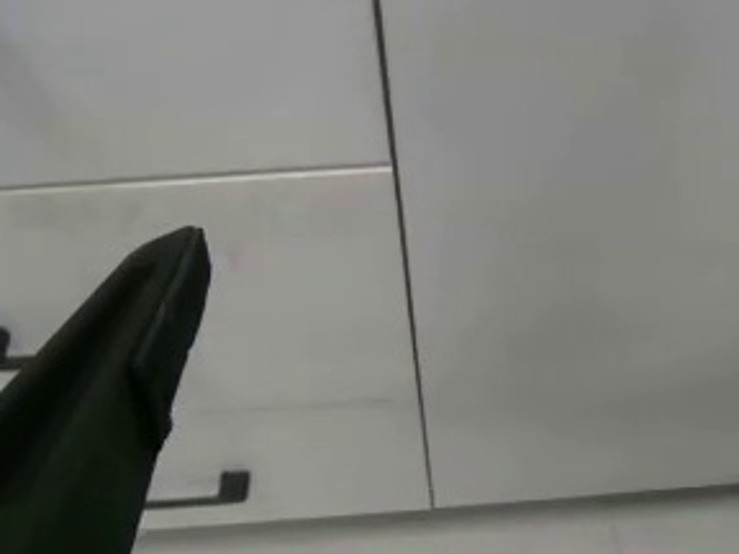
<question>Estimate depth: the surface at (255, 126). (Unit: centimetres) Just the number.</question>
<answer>35</answer>
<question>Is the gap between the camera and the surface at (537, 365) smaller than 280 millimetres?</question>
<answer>No</answer>
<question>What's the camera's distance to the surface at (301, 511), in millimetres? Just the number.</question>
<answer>692</answer>
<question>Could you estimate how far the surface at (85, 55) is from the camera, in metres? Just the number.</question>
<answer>0.32</answer>
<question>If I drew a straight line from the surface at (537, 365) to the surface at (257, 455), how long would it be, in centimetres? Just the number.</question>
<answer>22</answer>
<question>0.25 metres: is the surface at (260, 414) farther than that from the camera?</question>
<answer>Yes</answer>
